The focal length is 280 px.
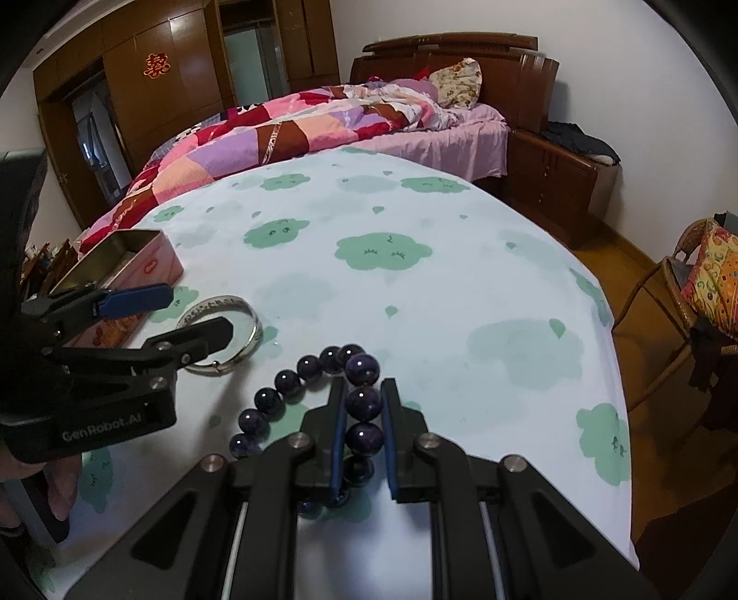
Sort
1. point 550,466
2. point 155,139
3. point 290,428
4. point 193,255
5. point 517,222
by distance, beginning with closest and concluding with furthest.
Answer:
point 550,466 → point 290,428 → point 517,222 → point 193,255 → point 155,139

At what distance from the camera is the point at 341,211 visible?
25.2cm

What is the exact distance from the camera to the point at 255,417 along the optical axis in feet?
0.406

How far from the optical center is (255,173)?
36.4 cm

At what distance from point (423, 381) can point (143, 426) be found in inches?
4.88

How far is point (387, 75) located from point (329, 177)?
225.9cm

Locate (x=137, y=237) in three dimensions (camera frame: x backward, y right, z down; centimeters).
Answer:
(-23.7, -25.1, -8.8)

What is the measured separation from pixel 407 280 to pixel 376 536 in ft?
0.479

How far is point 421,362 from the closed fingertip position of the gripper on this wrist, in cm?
3.4

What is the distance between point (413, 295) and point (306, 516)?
0.441 ft

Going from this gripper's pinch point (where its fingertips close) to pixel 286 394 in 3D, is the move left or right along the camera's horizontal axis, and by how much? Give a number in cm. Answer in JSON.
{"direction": "left", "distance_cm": 3.8}

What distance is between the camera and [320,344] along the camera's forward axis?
0.158 metres

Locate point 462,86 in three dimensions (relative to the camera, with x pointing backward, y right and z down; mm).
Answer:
(-1101, 565, -1260)

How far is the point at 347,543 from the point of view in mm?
85

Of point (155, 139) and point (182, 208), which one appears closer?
point (182, 208)

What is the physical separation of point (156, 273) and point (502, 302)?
274 millimetres

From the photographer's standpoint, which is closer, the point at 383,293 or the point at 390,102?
the point at 383,293

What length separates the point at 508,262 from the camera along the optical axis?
174 millimetres

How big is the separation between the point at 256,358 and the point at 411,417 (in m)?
0.104

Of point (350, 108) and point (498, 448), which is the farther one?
point (350, 108)

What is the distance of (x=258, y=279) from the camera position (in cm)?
20.6

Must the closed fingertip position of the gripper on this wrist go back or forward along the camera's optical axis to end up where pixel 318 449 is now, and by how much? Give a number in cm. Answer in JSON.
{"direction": "back", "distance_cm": 5.4}

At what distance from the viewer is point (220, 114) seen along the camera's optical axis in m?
1.522

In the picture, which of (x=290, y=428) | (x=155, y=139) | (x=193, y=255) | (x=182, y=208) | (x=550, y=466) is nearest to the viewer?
(x=550, y=466)

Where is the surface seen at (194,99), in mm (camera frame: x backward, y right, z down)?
(-1967, -1770, -2312)

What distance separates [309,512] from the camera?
9.5 centimetres

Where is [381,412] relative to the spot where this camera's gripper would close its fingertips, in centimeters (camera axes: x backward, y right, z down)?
(2.5, 0.7, 0.1)
